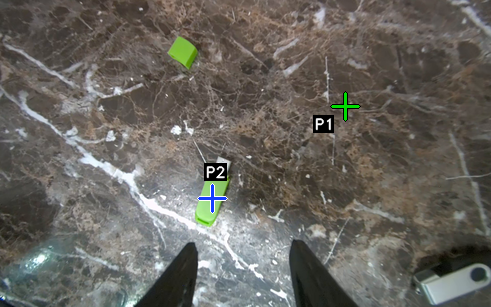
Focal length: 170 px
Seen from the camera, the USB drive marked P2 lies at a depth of 6 inches.
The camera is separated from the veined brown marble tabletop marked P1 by 5 inches.
